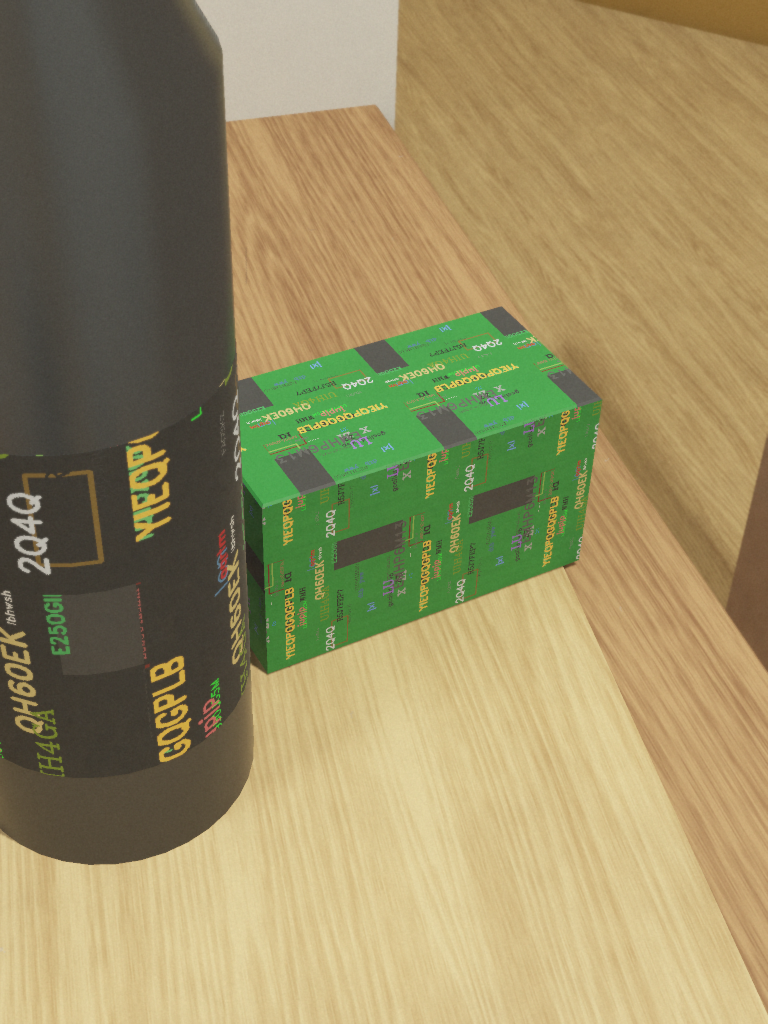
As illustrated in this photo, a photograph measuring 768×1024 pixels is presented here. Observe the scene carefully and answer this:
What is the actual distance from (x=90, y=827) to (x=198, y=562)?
9.7 cm

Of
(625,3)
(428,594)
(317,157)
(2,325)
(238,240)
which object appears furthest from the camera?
(625,3)

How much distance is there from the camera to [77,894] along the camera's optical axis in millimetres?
444

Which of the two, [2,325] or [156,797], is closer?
[2,325]

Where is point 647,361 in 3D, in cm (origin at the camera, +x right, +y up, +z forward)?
(33.6, 19.2, 193.4)

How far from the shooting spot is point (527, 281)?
6.802 feet

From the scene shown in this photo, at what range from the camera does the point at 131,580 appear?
383mm

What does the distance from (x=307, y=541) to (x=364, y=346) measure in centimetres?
8.5

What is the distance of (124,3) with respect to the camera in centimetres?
30.7

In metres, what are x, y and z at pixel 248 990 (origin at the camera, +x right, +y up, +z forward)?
(-0.038, -0.133, 0.421)

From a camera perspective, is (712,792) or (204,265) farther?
(712,792)

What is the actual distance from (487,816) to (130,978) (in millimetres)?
118

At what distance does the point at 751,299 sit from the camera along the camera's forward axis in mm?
2053

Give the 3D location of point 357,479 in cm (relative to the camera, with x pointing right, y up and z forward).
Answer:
(-0.8, 1.0, 47.7)

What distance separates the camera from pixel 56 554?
371 mm

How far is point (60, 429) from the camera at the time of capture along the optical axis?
0.347 metres

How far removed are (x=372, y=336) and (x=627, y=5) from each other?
232.1cm

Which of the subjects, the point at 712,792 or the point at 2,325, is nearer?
the point at 2,325

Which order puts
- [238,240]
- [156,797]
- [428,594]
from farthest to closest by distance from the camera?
[238,240] > [428,594] > [156,797]

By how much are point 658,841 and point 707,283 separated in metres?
1.708

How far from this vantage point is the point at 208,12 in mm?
788

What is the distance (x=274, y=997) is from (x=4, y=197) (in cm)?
23.2

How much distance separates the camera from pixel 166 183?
1.062 ft
